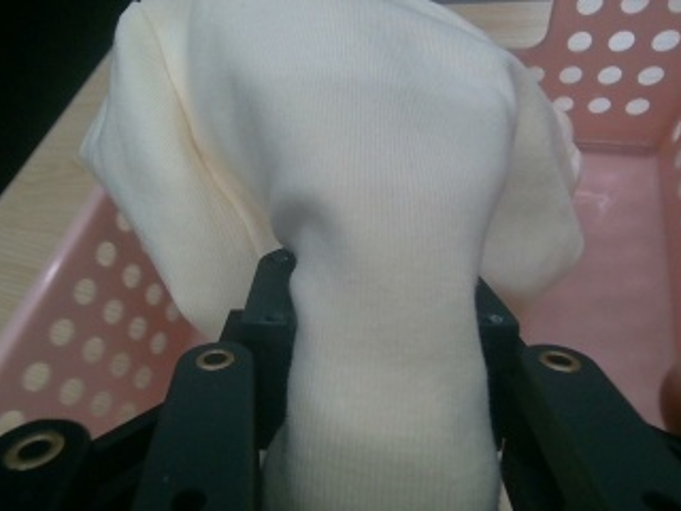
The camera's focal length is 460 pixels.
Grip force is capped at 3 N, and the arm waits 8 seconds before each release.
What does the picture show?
A black gripper holds a cream ribbed cloth over a pink plastic basket with holes in its sides.
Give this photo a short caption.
Gripper holding fabric above a pink basket
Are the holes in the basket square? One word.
Round
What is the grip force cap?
3 N
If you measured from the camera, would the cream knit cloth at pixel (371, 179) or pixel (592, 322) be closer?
the cream knit cloth at pixel (371, 179)
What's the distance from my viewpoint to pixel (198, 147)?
0.108 meters
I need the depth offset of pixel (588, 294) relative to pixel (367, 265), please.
0.116 meters
